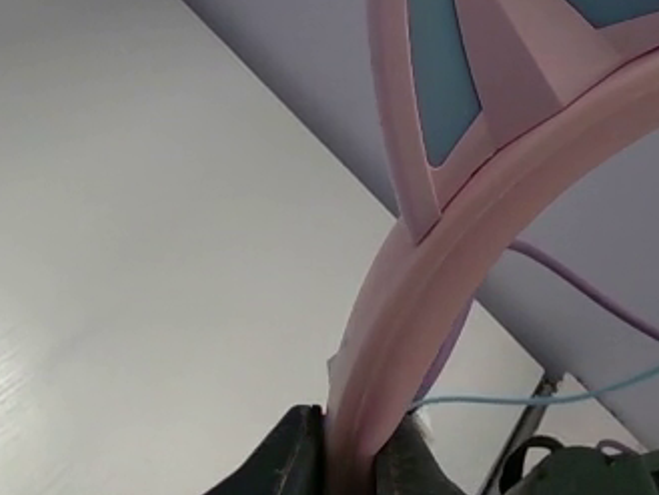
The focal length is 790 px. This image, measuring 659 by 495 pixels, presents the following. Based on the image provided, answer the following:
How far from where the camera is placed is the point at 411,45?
10.7cm

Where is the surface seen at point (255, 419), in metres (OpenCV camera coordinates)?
(-0.062, 0.144, 0.648)

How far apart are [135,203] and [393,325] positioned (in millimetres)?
626

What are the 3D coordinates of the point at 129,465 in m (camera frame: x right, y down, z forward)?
(-0.147, 0.161, 0.571)

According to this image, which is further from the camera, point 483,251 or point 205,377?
point 205,377

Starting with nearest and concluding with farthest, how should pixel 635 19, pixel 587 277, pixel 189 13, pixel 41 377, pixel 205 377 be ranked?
pixel 635 19, pixel 41 377, pixel 205 377, pixel 587 277, pixel 189 13

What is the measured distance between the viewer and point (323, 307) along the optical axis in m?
0.76

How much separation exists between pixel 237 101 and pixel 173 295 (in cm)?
27.2

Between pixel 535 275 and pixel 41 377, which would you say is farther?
pixel 535 275

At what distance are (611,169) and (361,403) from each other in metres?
0.70

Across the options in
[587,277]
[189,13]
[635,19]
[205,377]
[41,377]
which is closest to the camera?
[635,19]

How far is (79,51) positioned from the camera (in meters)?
0.78

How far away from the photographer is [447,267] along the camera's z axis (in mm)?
113

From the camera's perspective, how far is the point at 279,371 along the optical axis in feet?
2.26

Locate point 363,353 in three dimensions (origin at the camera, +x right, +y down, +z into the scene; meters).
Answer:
(0.005, 0.016, 0.118)

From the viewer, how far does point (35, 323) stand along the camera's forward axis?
0.60 metres

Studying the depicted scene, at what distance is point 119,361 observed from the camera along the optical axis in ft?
2.02

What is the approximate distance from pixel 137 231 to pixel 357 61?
308 mm

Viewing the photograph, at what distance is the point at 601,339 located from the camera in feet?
2.77

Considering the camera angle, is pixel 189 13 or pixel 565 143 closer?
pixel 565 143

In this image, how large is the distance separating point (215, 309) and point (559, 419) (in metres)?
0.41

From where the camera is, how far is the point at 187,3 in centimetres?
92.3
